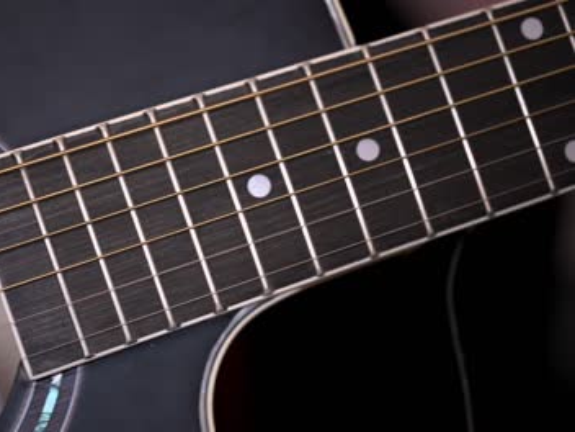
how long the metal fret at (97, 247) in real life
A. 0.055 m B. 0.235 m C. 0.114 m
A.
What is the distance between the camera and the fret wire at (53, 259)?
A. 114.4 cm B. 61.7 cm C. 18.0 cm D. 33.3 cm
D.
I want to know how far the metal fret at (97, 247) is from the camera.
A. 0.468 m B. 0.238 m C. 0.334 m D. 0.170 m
C.
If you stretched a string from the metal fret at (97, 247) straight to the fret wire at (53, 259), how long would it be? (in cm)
1.2 cm.
